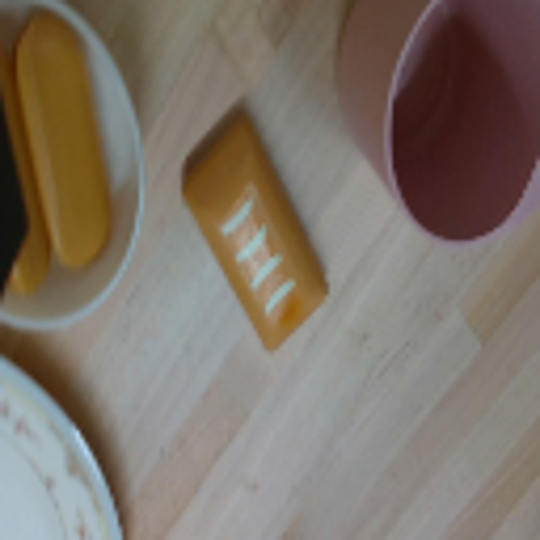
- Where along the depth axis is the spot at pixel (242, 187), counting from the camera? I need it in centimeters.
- Approximately 28.5 centimeters.
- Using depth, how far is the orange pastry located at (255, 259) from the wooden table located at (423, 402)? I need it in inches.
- About 5.8 inches apart.
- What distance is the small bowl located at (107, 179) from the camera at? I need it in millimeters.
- The camera is 291 millimeters from the small bowl located at (107, 179).
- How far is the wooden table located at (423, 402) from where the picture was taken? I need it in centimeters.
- Maybe 35.4 centimeters.
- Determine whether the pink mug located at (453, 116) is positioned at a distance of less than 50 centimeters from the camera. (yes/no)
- Yes.
